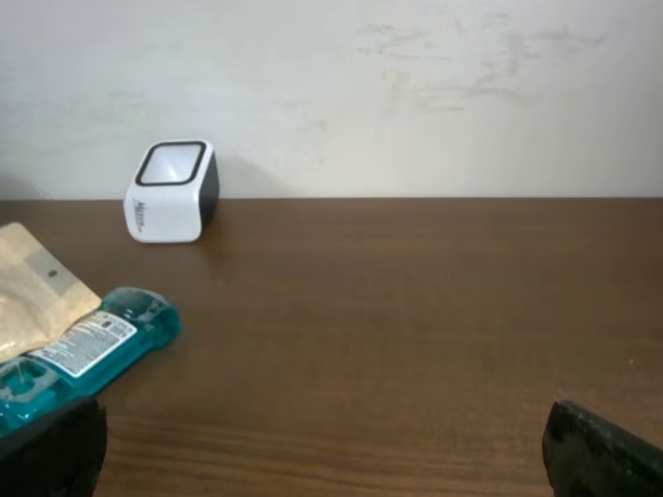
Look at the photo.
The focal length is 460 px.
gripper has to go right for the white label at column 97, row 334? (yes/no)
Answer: No.
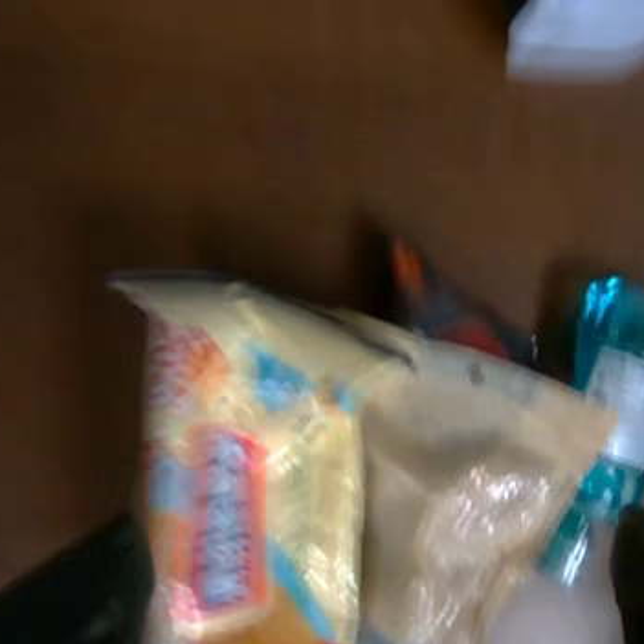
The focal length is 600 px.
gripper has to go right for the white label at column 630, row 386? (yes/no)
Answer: Yes.
